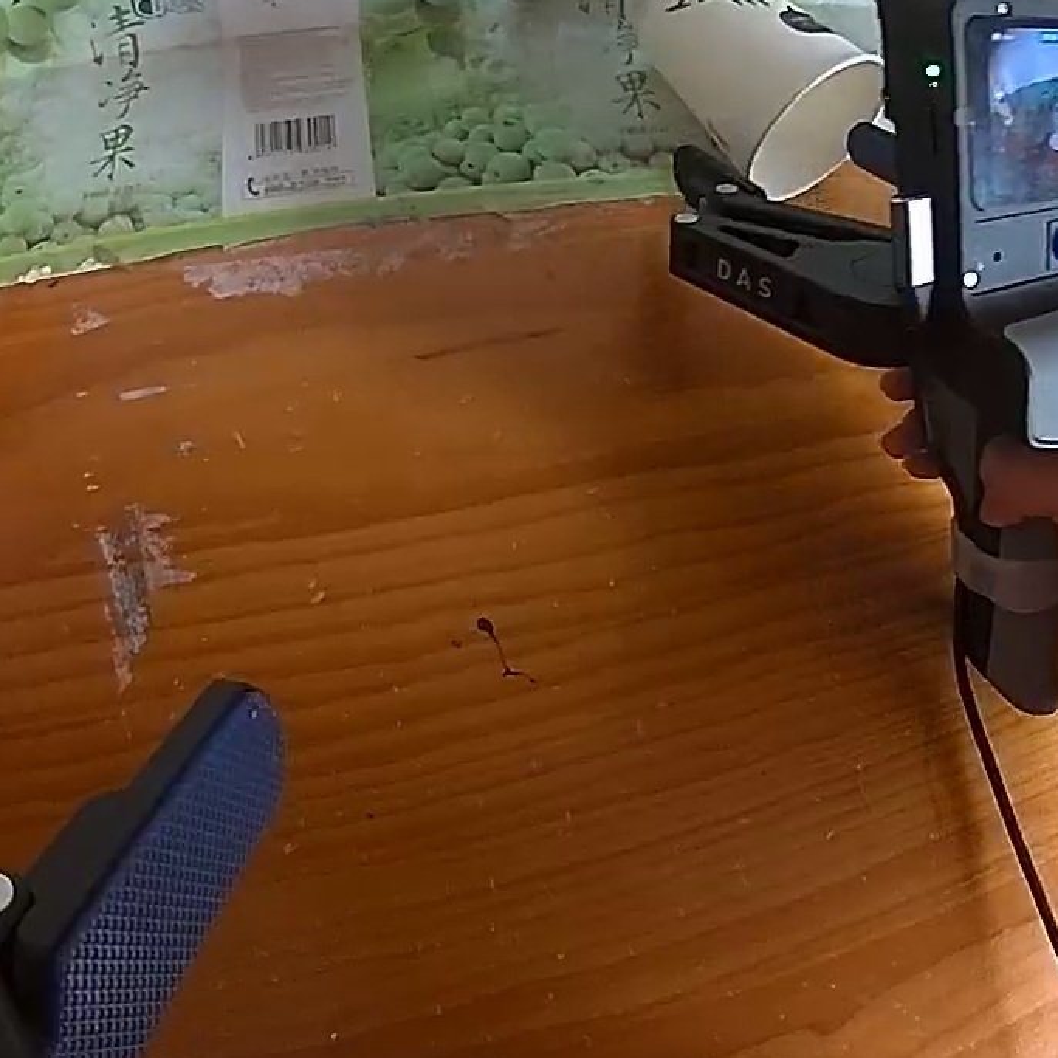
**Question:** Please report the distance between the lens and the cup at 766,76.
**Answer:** 12.1 inches.

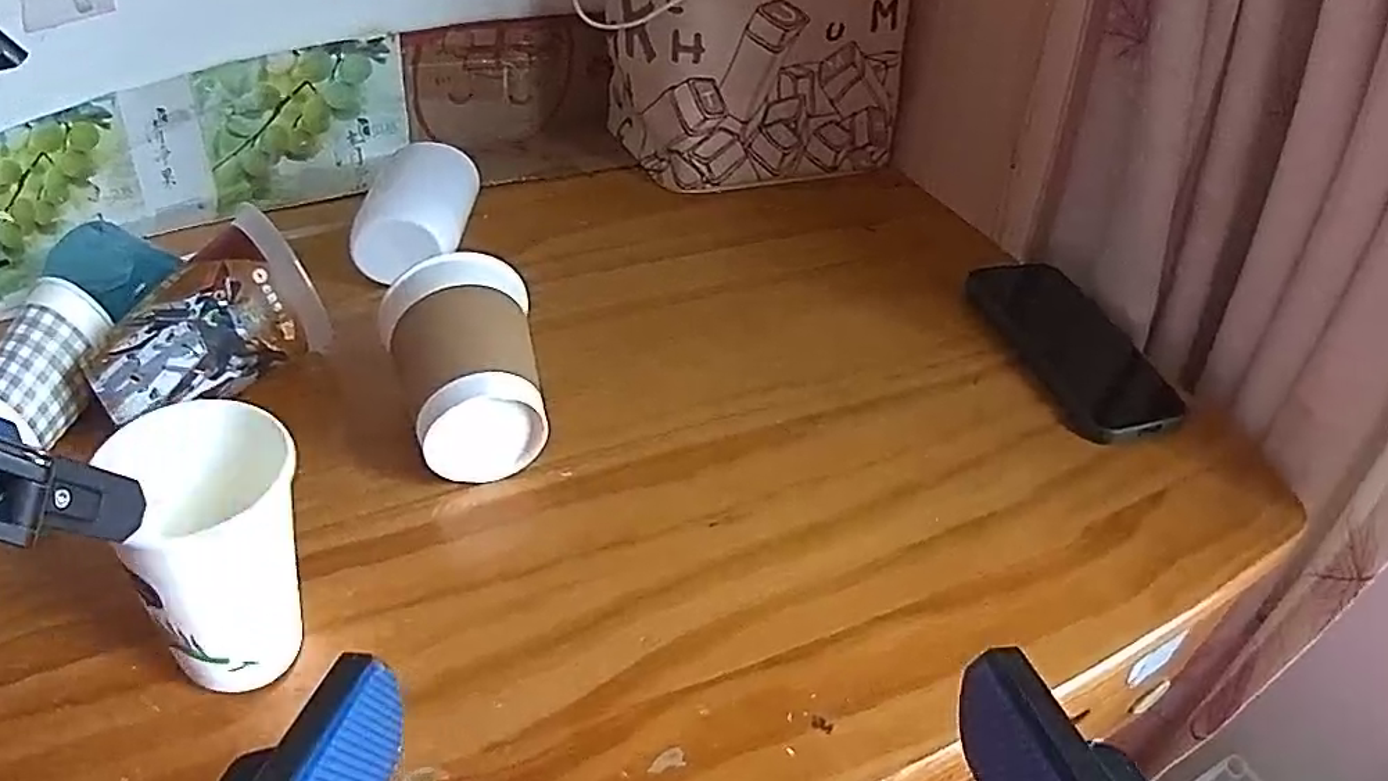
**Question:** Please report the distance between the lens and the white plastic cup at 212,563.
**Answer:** 8.9 inches.

